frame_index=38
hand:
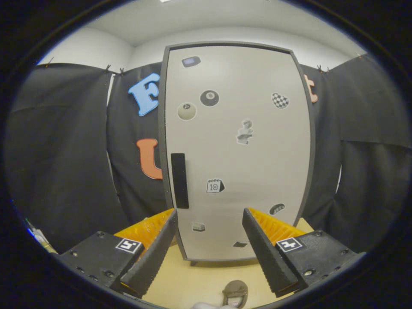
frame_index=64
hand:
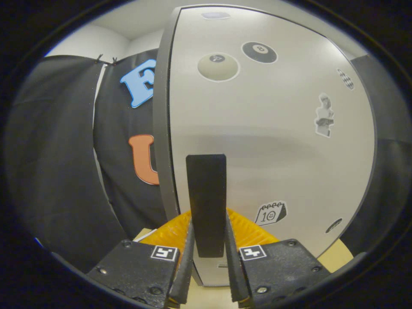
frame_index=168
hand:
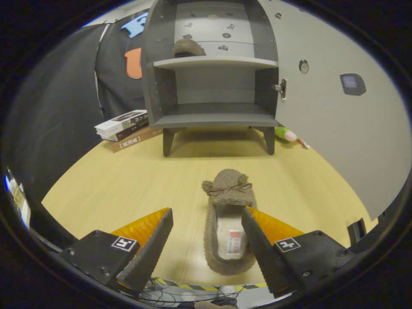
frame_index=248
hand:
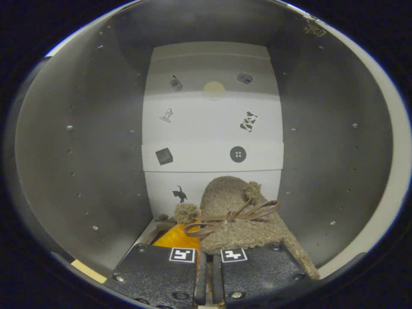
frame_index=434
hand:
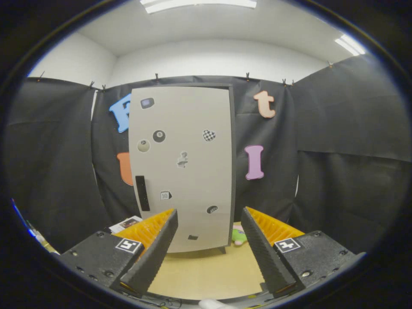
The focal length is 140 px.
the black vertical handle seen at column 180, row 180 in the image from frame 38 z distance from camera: 12 in
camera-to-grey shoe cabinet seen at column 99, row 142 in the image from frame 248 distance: 7 in
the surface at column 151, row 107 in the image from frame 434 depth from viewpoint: 17 in
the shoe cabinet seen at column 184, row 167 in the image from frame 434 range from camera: 19 in
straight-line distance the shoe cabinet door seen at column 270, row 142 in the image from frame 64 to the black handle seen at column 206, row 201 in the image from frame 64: 4 in
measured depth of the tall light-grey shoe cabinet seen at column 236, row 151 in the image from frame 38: 12 in
